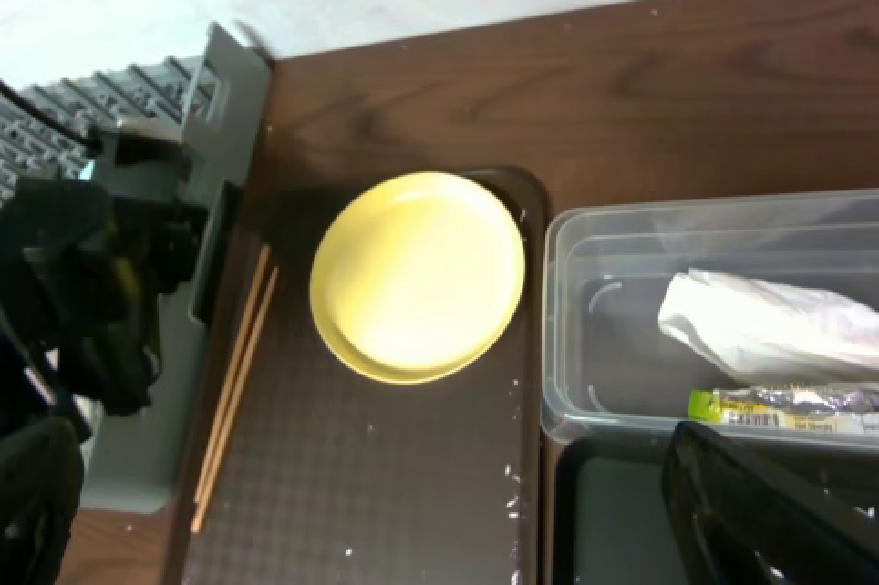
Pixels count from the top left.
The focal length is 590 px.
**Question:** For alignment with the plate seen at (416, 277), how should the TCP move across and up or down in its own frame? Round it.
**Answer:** 0.04 meters right, 0.16 meters down

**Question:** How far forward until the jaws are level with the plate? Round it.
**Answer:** 0.38 meters

